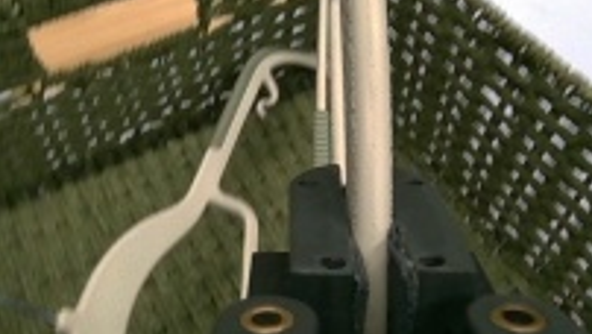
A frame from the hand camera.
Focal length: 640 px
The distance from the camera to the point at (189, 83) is 13.8 in.
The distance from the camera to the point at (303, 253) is 3.3 in.
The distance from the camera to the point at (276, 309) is 2.9 in.
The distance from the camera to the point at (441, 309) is 3.0 in.
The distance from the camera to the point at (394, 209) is 3.6 in.
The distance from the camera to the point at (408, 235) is 3.4 in.
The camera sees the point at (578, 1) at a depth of 18.4 in.
